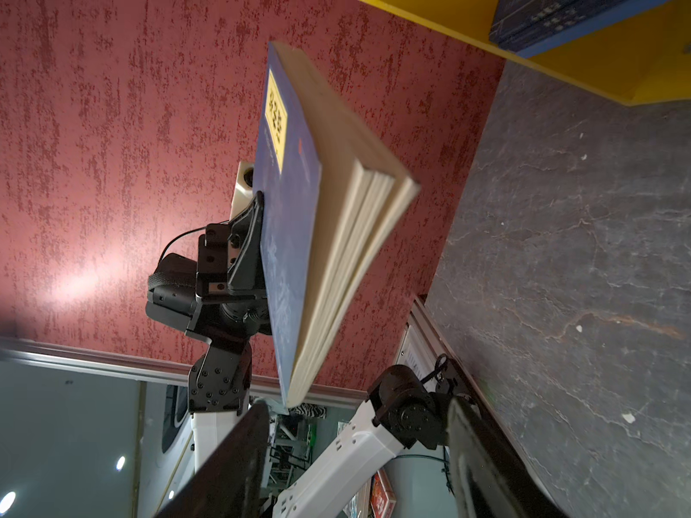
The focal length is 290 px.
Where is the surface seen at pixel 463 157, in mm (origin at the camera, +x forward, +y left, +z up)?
(618, -256, 206)

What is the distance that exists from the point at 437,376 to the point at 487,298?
0.162 m

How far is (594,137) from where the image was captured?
0.317 metres

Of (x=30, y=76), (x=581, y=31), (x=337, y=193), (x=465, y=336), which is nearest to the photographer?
(x=337, y=193)

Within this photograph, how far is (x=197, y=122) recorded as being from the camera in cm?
56.1

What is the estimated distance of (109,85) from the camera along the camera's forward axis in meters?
0.533

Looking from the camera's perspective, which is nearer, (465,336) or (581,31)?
(581,31)

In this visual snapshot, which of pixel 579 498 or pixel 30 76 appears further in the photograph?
pixel 30 76

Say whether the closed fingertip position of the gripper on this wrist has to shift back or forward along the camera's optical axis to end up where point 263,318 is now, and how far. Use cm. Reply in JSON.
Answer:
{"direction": "forward", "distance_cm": 22.8}

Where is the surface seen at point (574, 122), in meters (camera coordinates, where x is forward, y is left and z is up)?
(0.348, -0.283, 0.158)

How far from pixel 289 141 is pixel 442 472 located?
0.536m

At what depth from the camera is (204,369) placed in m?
0.327

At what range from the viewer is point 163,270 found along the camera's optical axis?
328 millimetres

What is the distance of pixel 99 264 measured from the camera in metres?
0.632

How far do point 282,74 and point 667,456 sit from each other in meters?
0.364

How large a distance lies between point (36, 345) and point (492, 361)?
36.21 inches

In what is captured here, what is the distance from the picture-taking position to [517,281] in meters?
0.394

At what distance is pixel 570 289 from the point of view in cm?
31.4

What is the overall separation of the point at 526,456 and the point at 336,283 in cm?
37.0

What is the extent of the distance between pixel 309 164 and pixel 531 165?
423 millimetres

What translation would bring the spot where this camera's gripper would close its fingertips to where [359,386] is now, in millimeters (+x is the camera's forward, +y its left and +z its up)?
(689, -36, -270)

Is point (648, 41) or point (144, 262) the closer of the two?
point (648, 41)

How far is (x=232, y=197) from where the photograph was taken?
0.609 meters

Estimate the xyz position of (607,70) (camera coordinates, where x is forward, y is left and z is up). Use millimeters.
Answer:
(264, -248, 167)

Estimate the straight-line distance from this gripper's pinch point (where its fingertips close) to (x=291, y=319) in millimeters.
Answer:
52

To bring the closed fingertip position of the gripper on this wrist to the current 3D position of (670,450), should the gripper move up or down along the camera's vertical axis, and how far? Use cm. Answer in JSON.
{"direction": "down", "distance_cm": 8.5}

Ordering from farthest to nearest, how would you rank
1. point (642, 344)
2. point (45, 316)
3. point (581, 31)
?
1. point (45, 316)
2. point (642, 344)
3. point (581, 31)
